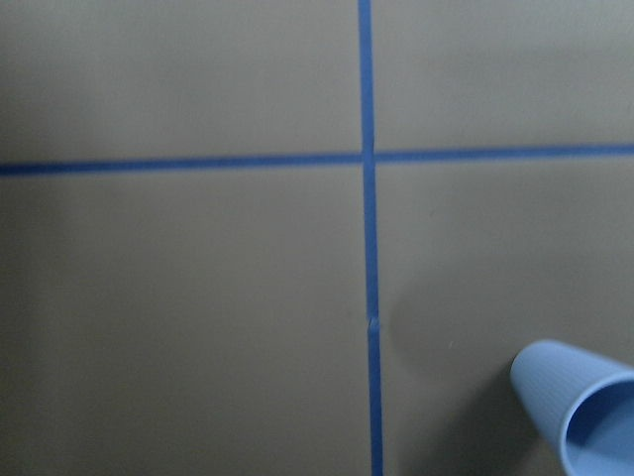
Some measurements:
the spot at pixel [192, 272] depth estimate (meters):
0.365
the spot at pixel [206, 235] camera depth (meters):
0.363
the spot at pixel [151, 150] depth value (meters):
0.358
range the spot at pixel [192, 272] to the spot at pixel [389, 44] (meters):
0.233
